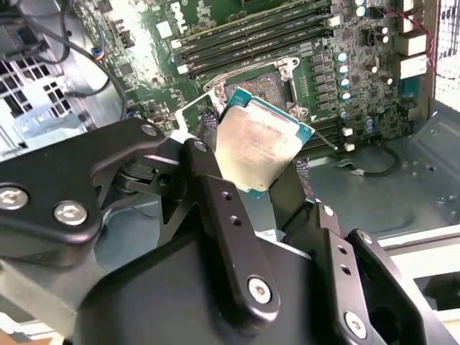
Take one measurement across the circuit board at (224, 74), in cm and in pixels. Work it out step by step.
Real span ≈ 28.8 cm
Endpoints: (116, 74), (392, 74)
Span in the image = 392 − 116 = 276 px
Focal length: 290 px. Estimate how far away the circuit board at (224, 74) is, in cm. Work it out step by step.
Depth = focal length × real span ÷ span in the image = 290 × 28.8 ÷ 276 = 30.3 cm
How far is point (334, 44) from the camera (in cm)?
27.9
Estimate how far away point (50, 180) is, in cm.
6.5
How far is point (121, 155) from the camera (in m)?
0.085
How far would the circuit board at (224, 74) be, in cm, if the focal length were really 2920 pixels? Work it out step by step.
Depth = focal length × real span ÷ span in the image = 2920 × 28.8 ÷ 276 = 304.7 cm
